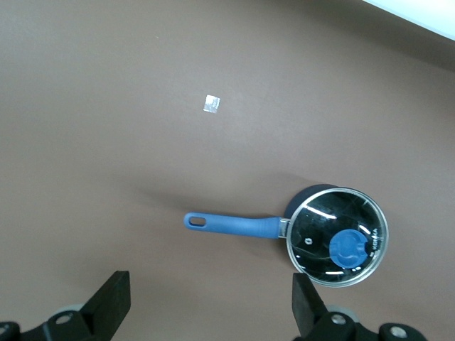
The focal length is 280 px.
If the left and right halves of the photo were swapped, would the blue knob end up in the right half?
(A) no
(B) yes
A
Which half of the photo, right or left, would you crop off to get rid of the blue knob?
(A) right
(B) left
A
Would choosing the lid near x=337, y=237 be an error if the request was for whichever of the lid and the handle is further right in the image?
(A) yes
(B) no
B
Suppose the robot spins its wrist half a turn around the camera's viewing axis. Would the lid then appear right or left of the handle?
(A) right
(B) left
B
